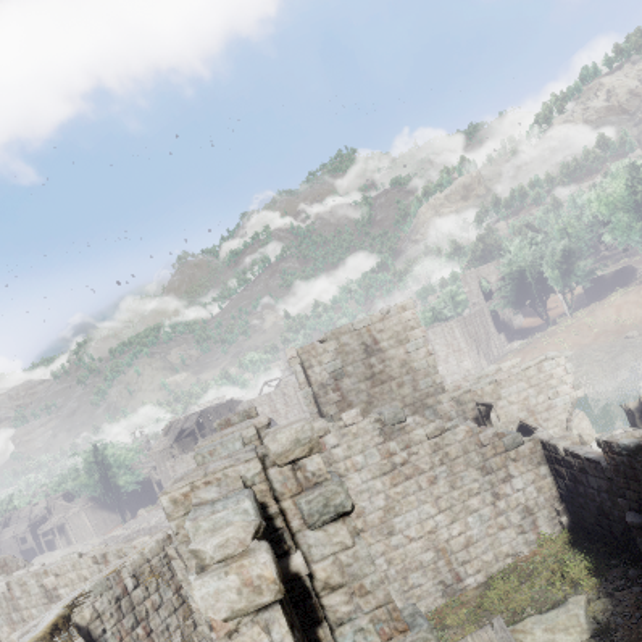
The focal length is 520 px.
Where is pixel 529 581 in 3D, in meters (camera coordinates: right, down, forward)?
(6.31, 7.91, 14.36)

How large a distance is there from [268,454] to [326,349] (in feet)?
48.2

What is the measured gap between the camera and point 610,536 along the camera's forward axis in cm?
1449

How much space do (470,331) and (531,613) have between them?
41.1m

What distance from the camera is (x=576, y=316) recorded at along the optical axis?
180ft

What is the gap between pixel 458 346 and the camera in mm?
48168

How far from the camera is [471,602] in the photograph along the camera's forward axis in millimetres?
15066

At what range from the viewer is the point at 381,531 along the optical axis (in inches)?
621

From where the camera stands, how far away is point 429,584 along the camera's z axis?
51.6ft

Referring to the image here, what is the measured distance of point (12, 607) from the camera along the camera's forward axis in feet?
59.7

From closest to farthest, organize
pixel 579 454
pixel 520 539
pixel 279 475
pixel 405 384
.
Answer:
pixel 279 475 → pixel 579 454 → pixel 520 539 → pixel 405 384

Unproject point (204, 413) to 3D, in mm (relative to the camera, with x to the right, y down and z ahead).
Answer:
(-17272, 14443, 77599)

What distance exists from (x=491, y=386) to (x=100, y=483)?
6701 centimetres

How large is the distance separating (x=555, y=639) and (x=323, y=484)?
30.8 feet

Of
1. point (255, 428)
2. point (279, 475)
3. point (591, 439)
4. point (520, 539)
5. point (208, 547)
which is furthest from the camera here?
point (591, 439)

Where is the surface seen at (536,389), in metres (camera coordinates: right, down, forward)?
(9.75, 3.20, 22.40)

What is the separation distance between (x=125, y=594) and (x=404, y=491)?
8.48m

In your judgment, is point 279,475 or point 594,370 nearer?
point 279,475

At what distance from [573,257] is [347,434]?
49.2m

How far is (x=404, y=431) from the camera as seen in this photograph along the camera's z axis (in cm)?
1634

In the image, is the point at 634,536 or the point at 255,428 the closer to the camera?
the point at 255,428

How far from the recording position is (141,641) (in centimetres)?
1287

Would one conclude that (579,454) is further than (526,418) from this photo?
No
